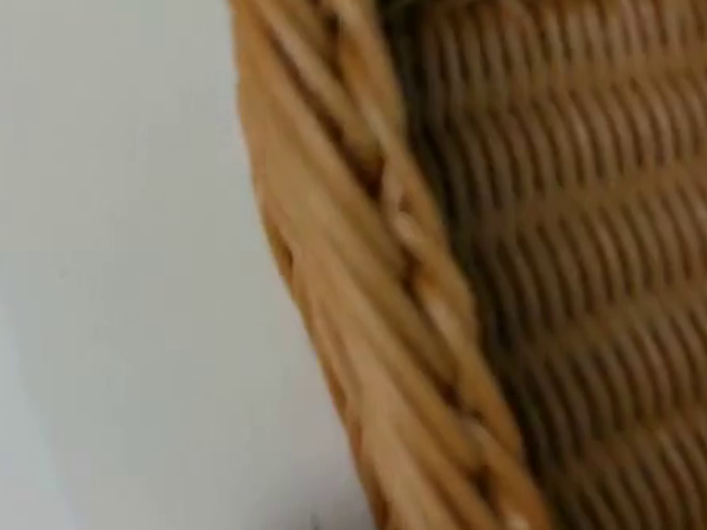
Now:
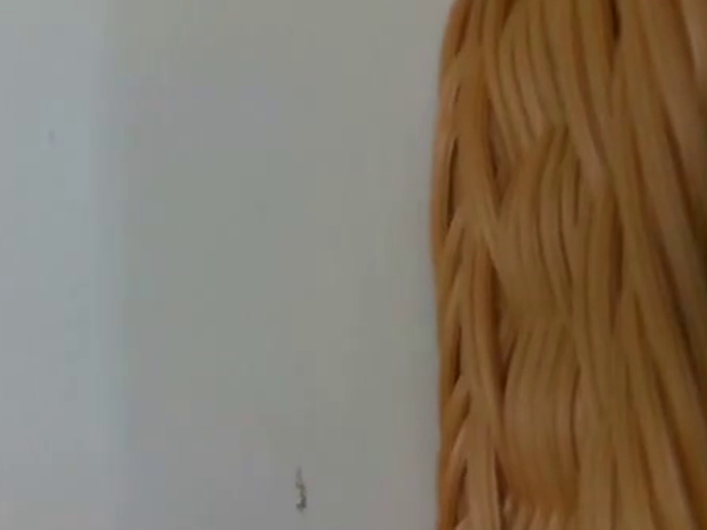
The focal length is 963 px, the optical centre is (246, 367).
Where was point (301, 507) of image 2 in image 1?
out of view
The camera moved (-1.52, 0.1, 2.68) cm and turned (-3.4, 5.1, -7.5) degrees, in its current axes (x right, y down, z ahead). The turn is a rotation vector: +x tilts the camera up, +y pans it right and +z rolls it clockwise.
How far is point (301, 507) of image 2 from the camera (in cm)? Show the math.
Match in image 1: out of view, so can't triangulate
Depth by eye ~ 15.3 cm
